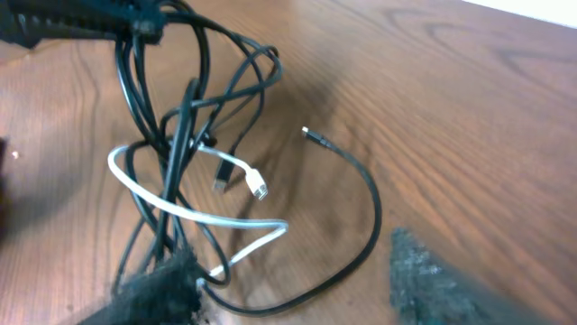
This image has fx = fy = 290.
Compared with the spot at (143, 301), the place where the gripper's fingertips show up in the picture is higher.
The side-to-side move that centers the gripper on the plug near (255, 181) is 3.0cm left.
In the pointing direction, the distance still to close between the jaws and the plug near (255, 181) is 17.5cm.
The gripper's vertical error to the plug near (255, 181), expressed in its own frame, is 6.2cm down.
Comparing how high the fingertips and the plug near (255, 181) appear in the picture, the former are lower.
